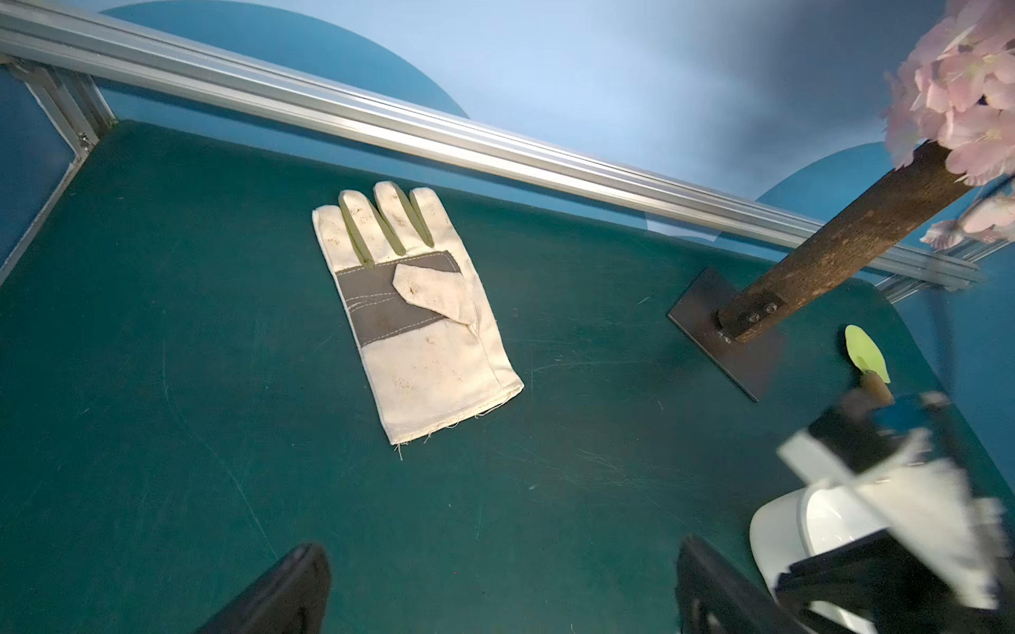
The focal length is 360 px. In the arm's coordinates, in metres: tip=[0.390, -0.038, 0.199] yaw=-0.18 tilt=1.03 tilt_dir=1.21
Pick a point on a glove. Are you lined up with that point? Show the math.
Glove: pixel (442, 375)
Going straight down, the gripper lands at: (422, 557)
Offset right in the picture ~ 0.001 m
Offset up in the picture ~ 0.127 m
Picture right, in the arm's axes = (cos(yaw), sin(yaw)) = (cos(-0.18), sin(-0.18)) = (0.984, -0.179)
Picture up, in the arm's axes = (-sin(yaw), cos(yaw)) = (0.179, 0.984)
Move = offset right * picture right + offset up * picture up = 0.001 * (0.984, -0.179) + 0.127 * (0.179, 0.984) = (0.024, 0.125) m
Target = tip + move = (0.390, -0.038) + (0.024, 0.125) = (0.414, 0.087) m
Distance to move = sqrt(0.024**2 + 0.125**2) = 0.127 m
Lined up (within 0.02 m)? 0.127 >= 0.02, so no
